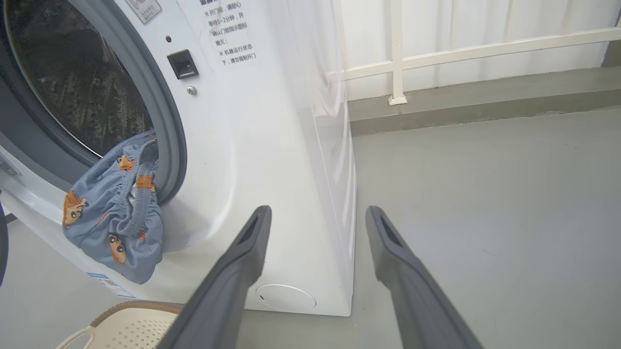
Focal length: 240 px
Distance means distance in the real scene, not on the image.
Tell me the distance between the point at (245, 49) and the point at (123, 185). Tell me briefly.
Best guess: 0.254 m.
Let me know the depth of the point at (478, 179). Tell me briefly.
0.603 m.
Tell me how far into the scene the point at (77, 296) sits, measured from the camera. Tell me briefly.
It's about 0.594 m away.
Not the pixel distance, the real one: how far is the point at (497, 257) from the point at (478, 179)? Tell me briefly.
approx 0.236 m
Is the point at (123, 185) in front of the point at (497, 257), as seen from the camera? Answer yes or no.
yes
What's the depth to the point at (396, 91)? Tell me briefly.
Estimated at 0.890 m.
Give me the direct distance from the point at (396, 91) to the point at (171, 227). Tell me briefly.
0.851 m
